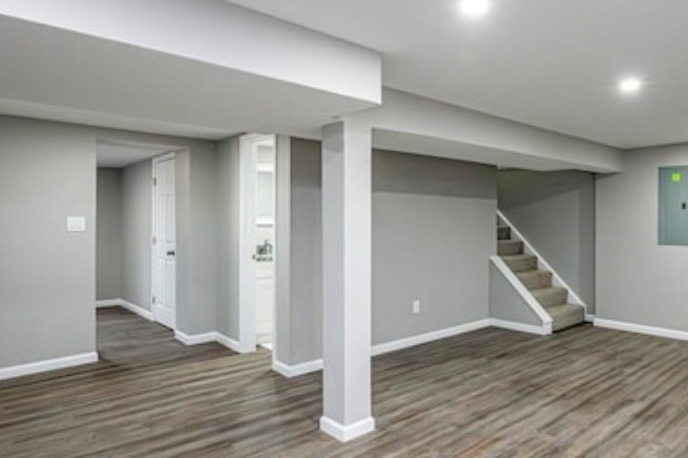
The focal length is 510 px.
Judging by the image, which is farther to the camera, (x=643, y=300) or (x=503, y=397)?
(x=643, y=300)

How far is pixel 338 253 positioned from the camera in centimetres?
325

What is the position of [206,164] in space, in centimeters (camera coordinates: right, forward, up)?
(-147, 596, 71)

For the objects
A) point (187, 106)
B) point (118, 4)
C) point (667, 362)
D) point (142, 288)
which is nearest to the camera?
point (118, 4)

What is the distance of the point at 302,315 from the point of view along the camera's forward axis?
4.64m

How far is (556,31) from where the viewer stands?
7.87ft

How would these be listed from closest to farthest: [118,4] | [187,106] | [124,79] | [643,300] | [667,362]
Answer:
[118,4] < [124,79] < [187,106] < [667,362] < [643,300]

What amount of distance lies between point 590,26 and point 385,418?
271 cm

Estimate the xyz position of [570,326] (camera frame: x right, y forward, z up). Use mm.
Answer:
(2885, 6099, -1233)

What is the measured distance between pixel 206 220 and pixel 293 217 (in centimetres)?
175

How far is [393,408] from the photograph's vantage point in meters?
3.69

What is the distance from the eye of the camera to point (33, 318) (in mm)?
4983

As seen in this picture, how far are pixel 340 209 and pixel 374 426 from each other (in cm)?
144

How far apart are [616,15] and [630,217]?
14.3 ft

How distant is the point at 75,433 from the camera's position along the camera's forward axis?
3.55 metres

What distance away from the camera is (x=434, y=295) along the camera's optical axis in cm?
576

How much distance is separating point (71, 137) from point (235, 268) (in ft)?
6.18

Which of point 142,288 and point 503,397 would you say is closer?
point 503,397

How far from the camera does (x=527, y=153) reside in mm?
4667

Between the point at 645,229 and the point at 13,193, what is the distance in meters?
6.45

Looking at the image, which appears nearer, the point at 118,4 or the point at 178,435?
the point at 118,4

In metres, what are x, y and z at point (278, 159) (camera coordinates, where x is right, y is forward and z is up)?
(-0.54, 4.67, 0.62)

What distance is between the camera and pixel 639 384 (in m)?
3.92
